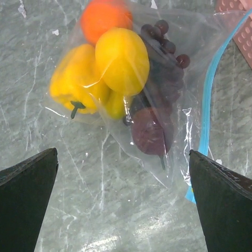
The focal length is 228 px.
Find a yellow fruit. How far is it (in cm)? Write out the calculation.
Position in the image: (122, 60)
Edges: (106, 32), (140, 91)
Apparent size = √((140 - 106)² + (91 - 32)²) = 68 px
Physical size ≈ 8.1 cm
Distance = focal length × physical size / apparent size = 228 × 8.1 / 68 = 27.2 cm
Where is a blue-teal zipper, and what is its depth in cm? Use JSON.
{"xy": [207, 105], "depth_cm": 26.1}
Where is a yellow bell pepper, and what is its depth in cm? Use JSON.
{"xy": [75, 81], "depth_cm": 27.4}
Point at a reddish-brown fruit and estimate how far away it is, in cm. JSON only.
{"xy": [148, 131], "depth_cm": 28.6}
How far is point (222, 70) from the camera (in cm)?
37.4
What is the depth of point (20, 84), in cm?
39.7
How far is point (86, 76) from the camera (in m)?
0.27
